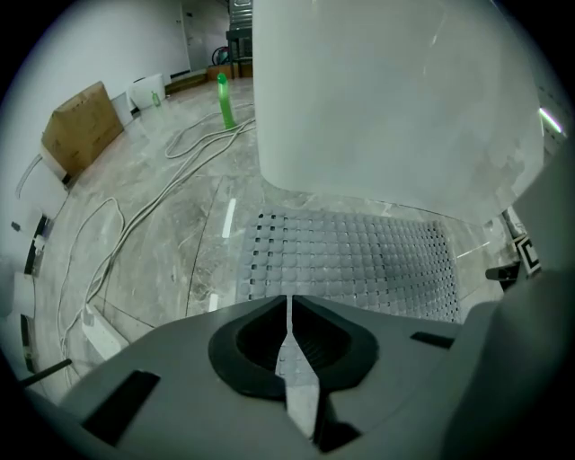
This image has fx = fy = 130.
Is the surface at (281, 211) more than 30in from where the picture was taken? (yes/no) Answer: No
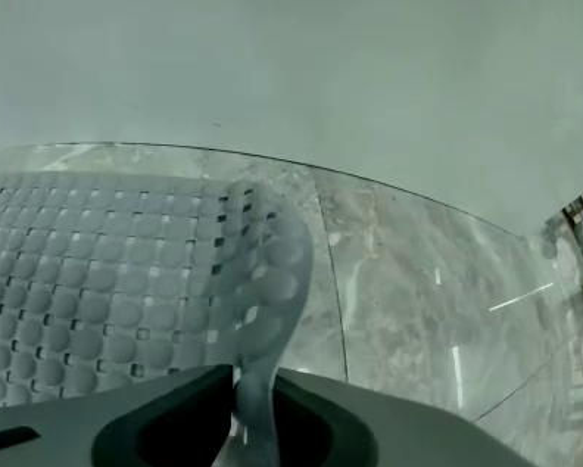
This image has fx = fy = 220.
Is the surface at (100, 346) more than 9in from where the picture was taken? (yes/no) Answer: No
